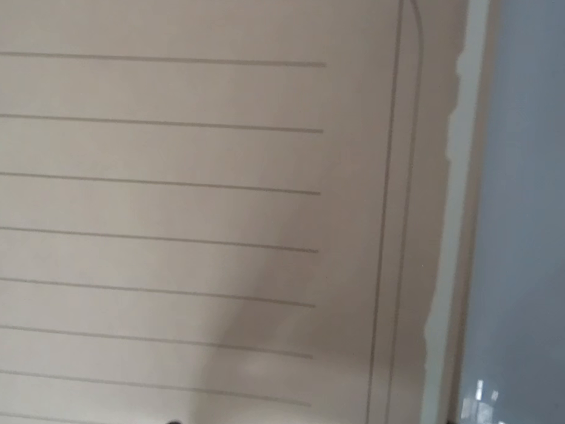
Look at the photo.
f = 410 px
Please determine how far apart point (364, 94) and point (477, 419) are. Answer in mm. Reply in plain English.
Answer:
I get 74 mm.
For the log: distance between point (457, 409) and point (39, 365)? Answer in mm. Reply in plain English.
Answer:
approx 101 mm
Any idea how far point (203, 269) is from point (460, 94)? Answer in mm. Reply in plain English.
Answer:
Close to 63 mm.
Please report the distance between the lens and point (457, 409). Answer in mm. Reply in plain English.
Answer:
About 93 mm from the camera.
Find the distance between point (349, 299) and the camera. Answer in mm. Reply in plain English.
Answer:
I'd say 90 mm.
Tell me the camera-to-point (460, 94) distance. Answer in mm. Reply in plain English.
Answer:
Depth: 76 mm.
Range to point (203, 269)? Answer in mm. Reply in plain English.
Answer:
It's about 93 mm away.
